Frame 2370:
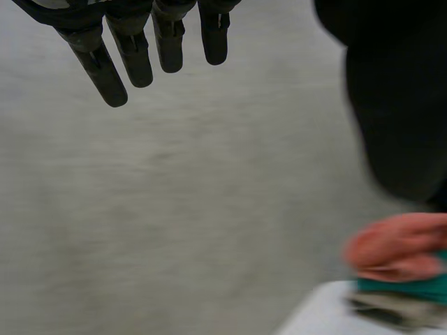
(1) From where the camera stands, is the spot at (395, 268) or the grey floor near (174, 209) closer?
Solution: The spot at (395, 268).
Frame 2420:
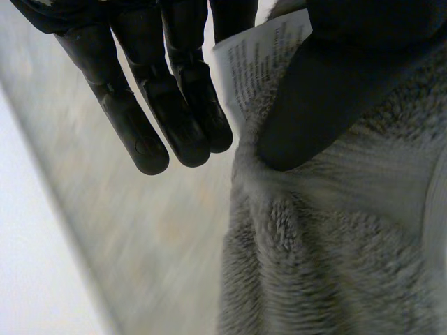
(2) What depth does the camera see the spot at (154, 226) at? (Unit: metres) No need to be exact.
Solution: Around 0.53 m.
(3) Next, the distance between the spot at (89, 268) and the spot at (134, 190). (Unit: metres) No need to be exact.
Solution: Around 0.16 m.
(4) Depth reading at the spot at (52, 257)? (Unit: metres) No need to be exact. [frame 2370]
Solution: Around 0.52 m.
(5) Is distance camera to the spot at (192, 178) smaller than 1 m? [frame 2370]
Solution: Yes.
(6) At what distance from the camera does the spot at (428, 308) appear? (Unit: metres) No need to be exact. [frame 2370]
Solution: Around 0.51 m.
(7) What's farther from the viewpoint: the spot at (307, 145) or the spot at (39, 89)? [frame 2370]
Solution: The spot at (307, 145).
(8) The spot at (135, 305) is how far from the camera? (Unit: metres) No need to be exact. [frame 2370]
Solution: Around 0.57 m.
